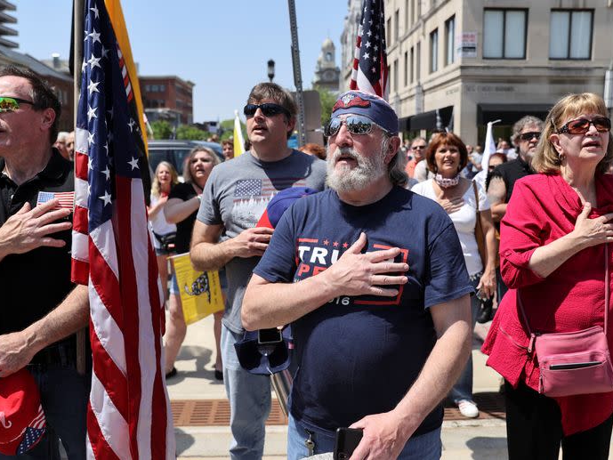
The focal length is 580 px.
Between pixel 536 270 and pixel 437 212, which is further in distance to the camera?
pixel 536 270

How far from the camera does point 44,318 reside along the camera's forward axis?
7.99 ft

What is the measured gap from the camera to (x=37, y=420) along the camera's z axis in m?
2.47

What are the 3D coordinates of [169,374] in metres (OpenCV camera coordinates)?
(-1.29, 1.36, 5.53)

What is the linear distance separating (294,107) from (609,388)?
2.18 m

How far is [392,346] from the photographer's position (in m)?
2.02

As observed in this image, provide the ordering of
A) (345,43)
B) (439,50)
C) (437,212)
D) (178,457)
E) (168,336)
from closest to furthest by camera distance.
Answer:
1. (437,212)
2. (178,457)
3. (168,336)
4. (439,50)
5. (345,43)

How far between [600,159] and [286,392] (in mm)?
1913

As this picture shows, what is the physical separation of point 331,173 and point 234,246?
38.9 inches

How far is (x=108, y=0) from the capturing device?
2699mm

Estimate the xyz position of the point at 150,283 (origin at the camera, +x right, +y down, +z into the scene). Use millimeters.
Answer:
(-705, 242, 2666)

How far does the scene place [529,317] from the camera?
2.64 meters

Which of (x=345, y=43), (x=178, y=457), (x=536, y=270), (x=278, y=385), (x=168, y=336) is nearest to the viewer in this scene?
(x=536, y=270)

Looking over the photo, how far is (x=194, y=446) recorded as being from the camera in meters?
4.16

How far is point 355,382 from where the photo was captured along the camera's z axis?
2.05m

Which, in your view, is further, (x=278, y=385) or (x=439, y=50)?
(x=439, y=50)

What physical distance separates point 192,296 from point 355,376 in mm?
3202

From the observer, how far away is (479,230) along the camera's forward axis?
465cm

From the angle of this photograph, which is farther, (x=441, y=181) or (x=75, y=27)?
(x=441, y=181)

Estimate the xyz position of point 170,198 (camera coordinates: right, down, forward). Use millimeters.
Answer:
(-1300, -298, 5618)

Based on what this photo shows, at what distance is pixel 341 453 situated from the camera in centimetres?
185

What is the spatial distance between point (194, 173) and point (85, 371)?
336 cm

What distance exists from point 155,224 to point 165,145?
6.10 metres
